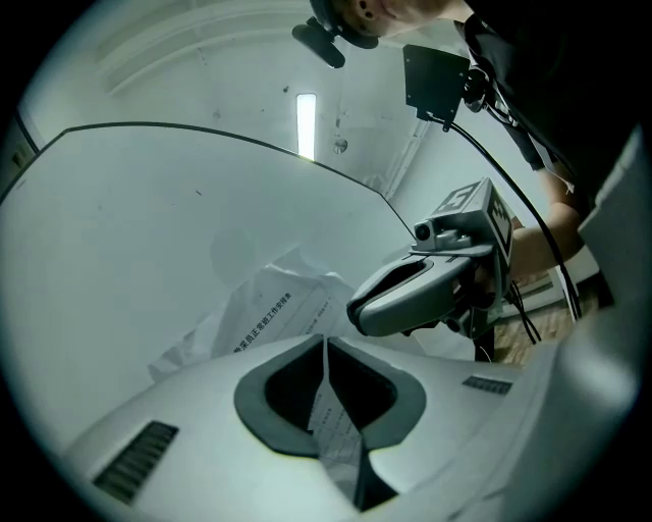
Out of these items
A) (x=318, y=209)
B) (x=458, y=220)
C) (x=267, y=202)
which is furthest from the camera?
(x=318, y=209)

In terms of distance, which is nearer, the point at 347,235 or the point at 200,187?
the point at 200,187

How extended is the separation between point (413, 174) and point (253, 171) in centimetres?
304.6

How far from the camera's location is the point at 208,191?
168mm

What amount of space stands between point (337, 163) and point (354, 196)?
2.45 m

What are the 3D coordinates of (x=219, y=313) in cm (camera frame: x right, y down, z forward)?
(-8.7, 4.4, 10.9)

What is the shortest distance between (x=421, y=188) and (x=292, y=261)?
3067 mm

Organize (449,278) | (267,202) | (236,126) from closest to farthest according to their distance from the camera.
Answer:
(449,278), (267,202), (236,126)

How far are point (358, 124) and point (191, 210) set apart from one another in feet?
9.04

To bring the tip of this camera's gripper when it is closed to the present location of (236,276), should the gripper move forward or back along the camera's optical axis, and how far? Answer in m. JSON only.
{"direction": "forward", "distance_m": 0.026}

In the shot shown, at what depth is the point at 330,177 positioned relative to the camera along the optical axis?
0.45m

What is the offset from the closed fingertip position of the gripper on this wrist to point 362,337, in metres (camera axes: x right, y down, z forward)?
(0.037, 0.042, 0.064)

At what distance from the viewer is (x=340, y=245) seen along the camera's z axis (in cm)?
26.9

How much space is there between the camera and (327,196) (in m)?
0.36

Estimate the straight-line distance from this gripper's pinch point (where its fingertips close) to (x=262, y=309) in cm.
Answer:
7.0

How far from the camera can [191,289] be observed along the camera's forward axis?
0.10 m

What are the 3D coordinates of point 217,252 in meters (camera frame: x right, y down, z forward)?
(-0.109, -0.008, 0.137)

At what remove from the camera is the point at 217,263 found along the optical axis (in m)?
0.13

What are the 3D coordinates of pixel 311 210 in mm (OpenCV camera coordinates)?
(-26, -93, 280)

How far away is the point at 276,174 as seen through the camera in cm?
28.5

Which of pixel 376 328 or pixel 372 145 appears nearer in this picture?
pixel 376 328

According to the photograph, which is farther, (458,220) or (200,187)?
(200,187)

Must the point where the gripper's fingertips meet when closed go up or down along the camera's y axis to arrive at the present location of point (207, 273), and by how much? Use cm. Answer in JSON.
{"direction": "up", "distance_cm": 4.1}

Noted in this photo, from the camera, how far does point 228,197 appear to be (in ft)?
0.60

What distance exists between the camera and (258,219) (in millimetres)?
193

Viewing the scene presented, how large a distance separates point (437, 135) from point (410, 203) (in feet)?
4.29

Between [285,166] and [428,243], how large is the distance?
34.3 centimetres
